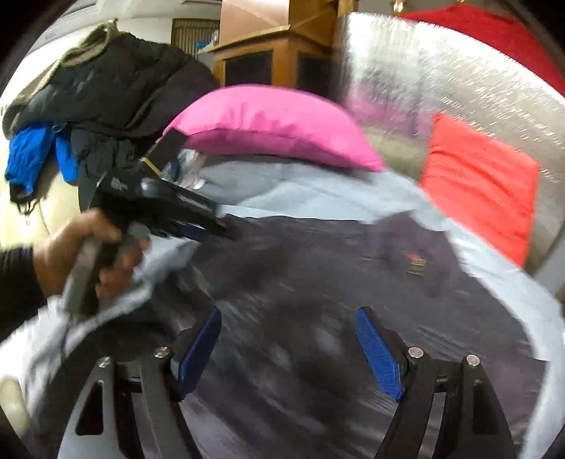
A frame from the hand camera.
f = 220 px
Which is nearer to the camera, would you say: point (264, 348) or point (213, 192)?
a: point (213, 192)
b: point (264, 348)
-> b
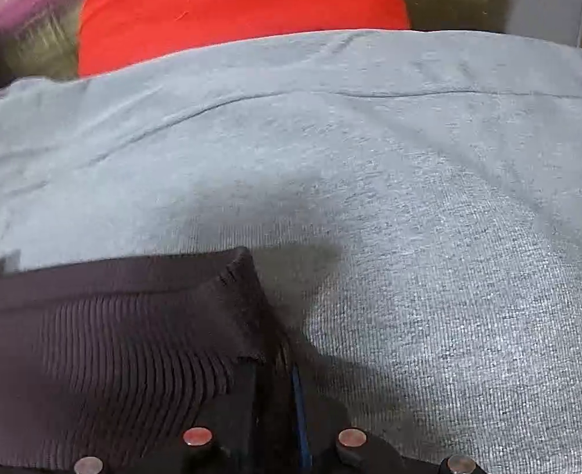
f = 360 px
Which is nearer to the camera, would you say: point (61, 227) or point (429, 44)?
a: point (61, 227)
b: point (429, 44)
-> a
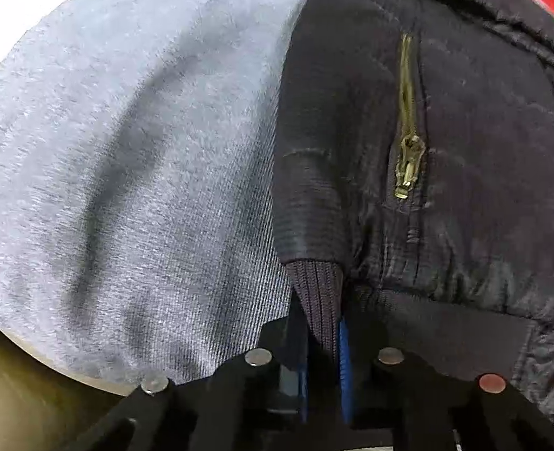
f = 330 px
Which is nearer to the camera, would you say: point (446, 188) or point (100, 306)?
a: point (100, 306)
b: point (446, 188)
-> a
